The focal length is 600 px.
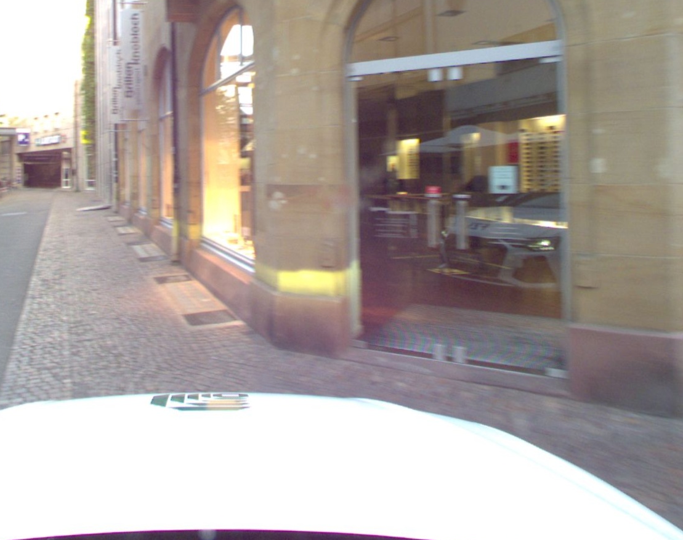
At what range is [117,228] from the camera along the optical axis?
46.8ft

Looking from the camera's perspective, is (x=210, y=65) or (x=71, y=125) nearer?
(x=210, y=65)

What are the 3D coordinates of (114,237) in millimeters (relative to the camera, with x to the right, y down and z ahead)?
(-4931, -596, 12303)

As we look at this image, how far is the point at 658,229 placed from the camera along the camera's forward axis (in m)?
4.19

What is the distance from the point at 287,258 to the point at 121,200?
15.5 m

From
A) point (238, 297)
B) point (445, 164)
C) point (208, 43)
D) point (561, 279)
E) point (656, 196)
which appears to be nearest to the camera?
point (656, 196)

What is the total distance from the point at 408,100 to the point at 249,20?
1250 centimetres

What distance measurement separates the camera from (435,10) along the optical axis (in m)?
6.41

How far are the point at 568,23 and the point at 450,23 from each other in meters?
3.02

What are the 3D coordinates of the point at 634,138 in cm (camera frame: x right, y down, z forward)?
(172, -82, 415)

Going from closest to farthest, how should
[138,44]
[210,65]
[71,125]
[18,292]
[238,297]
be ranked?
1. [238,297]
2. [18,292]
3. [210,65]
4. [138,44]
5. [71,125]

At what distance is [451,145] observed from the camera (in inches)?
718

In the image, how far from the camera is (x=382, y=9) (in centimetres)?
618

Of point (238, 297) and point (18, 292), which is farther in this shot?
point (18, 292)

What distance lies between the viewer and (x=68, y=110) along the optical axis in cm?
3976

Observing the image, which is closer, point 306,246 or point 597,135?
point 597,135

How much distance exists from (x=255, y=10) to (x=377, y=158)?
60.1 feet

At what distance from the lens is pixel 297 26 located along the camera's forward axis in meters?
4.72

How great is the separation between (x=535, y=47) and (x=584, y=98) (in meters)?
0.51

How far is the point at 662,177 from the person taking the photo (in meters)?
4.14

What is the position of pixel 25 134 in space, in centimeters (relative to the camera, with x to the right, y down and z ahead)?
(-2665, -1088, 4521)

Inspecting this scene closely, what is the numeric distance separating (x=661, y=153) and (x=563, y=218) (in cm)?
64

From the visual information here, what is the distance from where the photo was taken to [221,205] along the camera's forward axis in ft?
28.5
